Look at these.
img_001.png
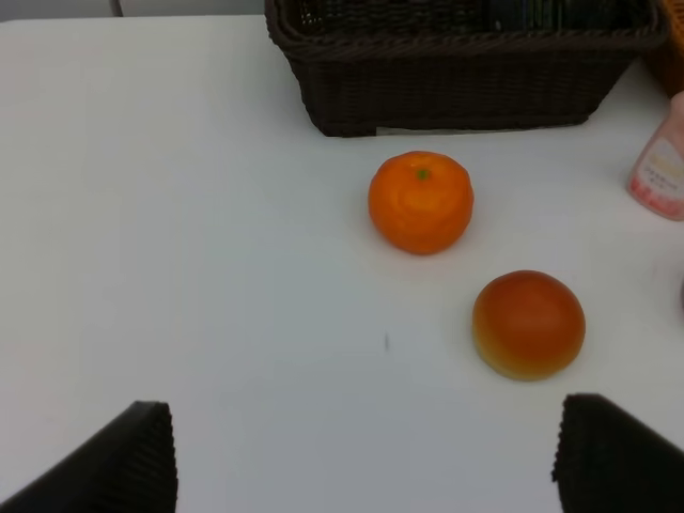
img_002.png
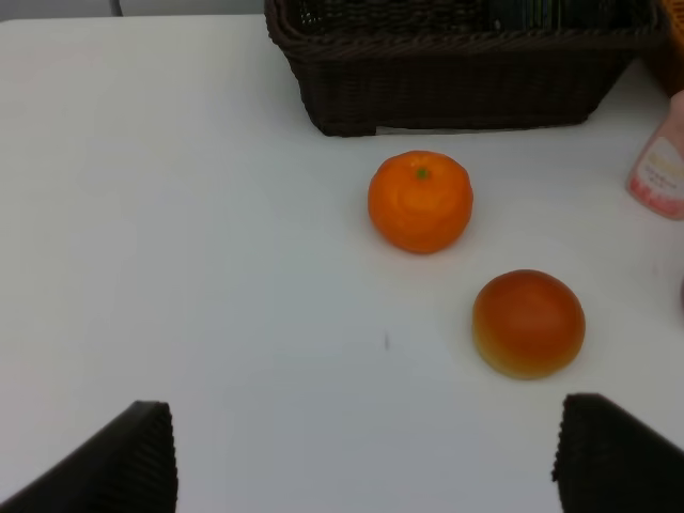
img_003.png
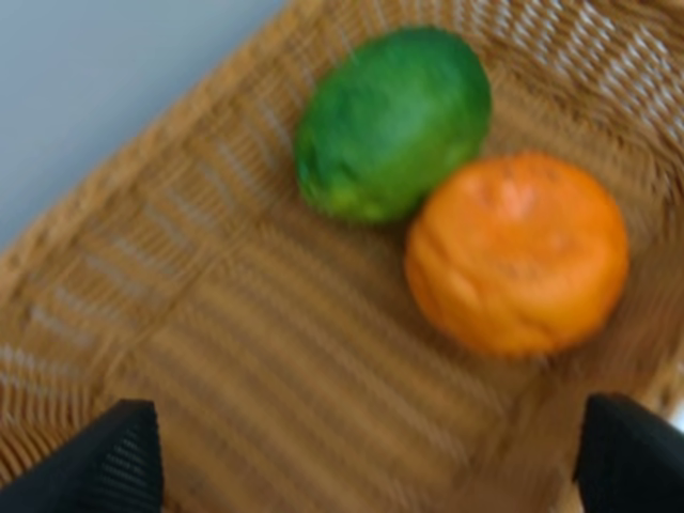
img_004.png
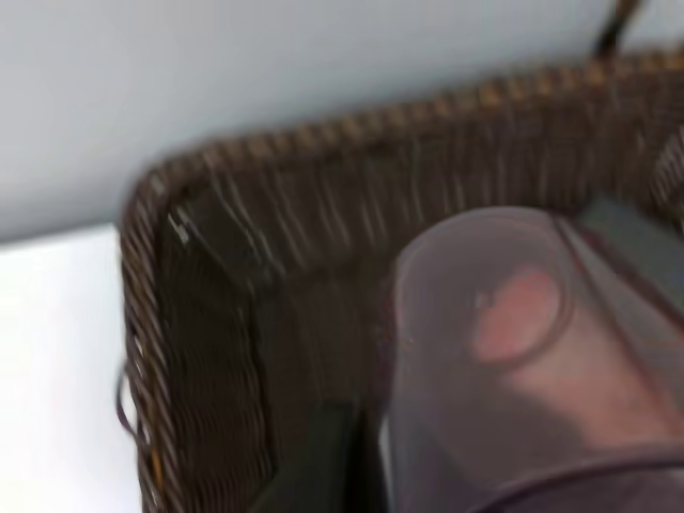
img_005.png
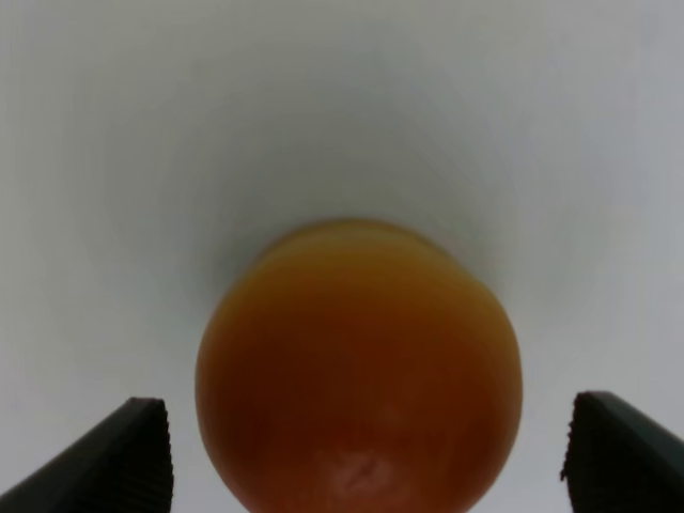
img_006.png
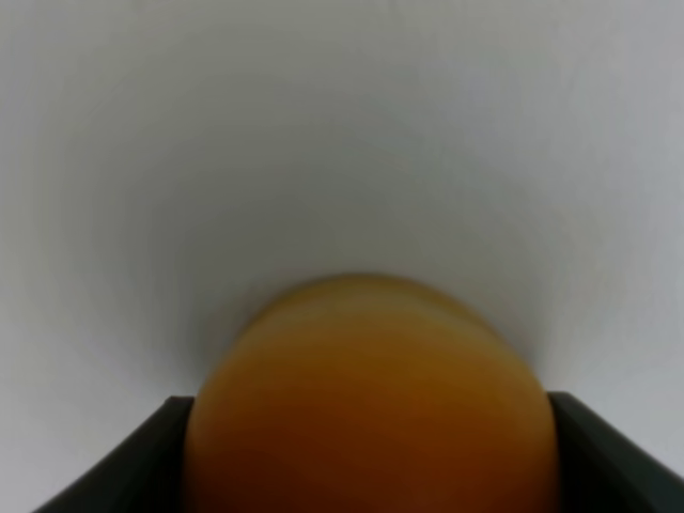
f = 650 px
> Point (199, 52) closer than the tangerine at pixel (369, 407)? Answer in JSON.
{"value": false}
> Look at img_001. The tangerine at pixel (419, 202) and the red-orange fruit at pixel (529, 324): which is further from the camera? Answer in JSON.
{"value": "tangerine"}
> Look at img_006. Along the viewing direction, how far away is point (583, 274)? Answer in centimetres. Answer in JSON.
{"value_cm": 12.1}
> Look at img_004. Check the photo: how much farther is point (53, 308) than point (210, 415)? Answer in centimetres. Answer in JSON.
{"value_cm": 7.7}
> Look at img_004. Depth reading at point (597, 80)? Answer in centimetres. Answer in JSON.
{"value_cm": 28.1}
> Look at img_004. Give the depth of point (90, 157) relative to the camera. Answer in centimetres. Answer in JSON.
{"value_cm": 35.5}
